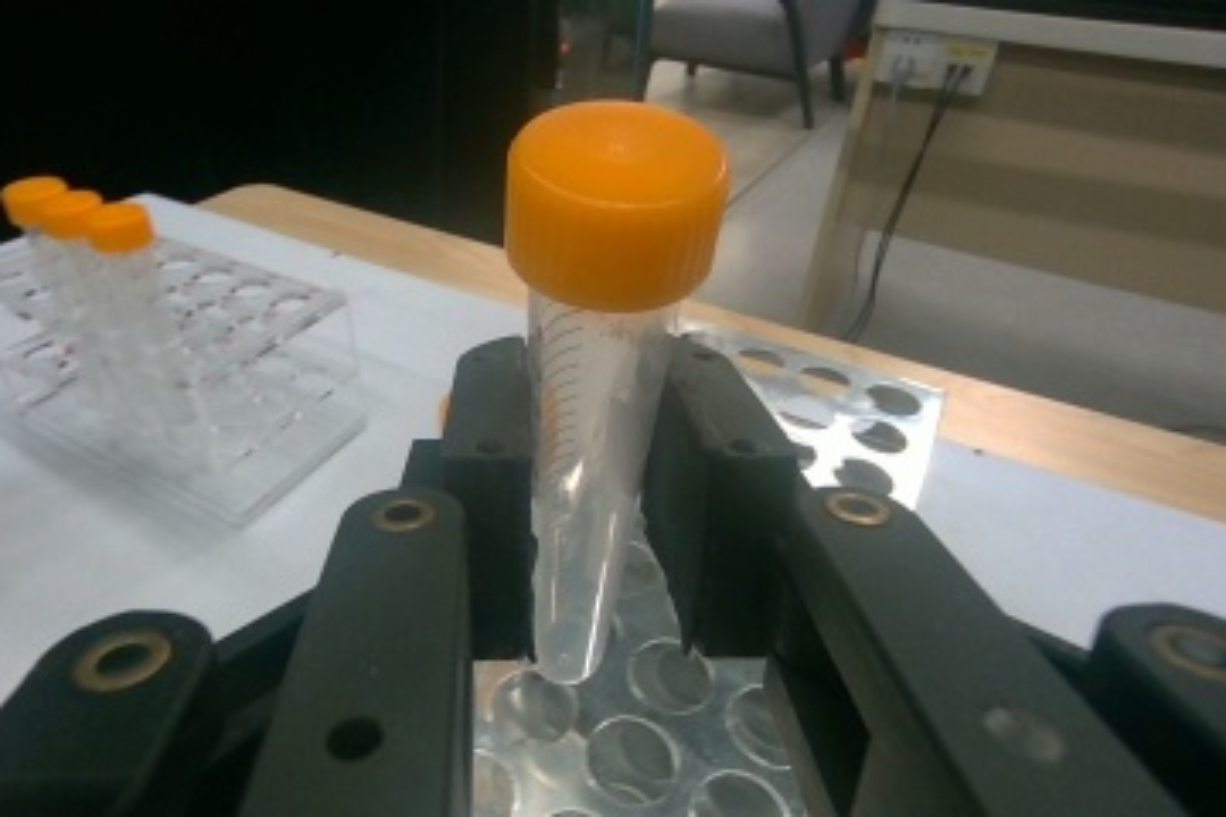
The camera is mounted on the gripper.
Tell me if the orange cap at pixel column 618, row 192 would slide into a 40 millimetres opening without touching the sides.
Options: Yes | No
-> Yes
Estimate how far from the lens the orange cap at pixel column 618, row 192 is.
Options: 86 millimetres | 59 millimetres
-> 59 millimetres
